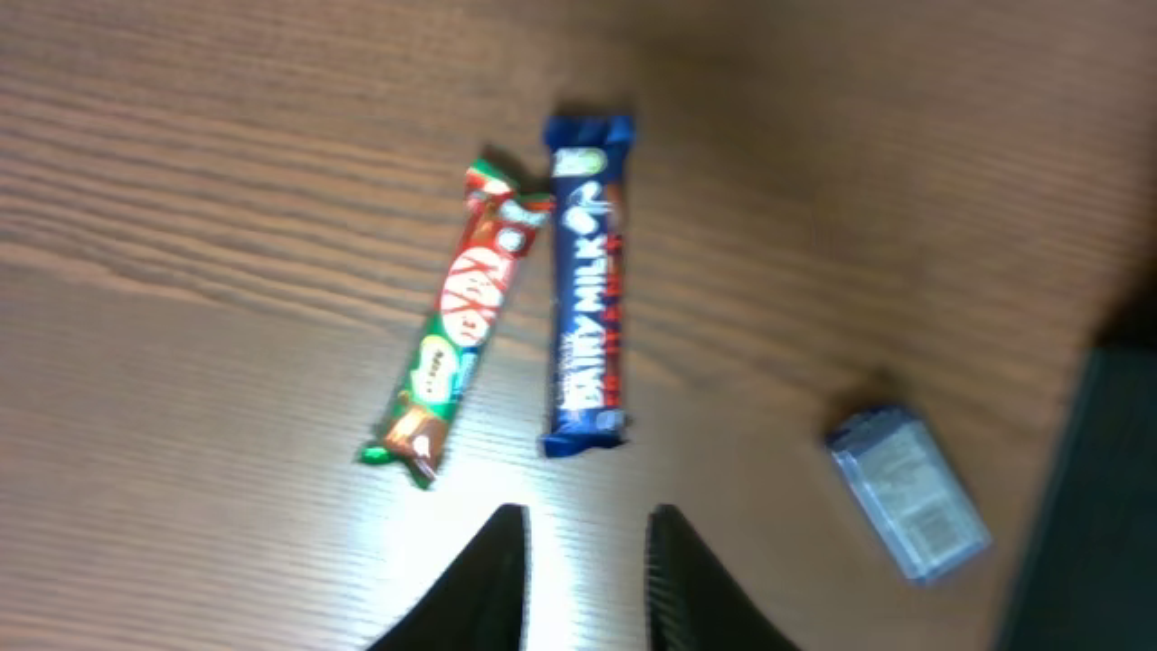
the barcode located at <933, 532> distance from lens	261 mm
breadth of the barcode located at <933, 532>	22 mm
